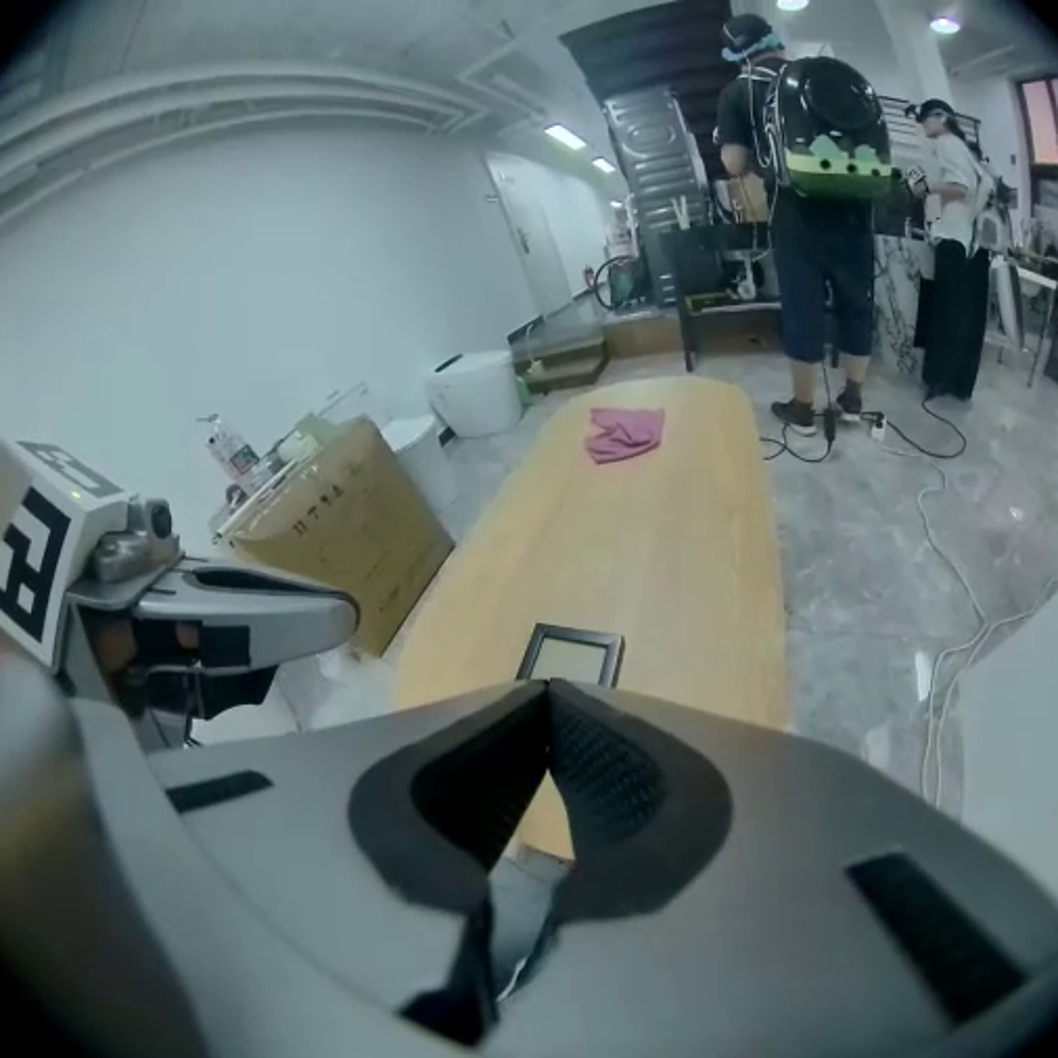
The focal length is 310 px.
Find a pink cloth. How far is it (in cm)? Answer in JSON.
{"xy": [626, 433], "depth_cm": 60.6}
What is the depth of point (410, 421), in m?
1.498
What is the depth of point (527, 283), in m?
2.970
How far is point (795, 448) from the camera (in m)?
1.087
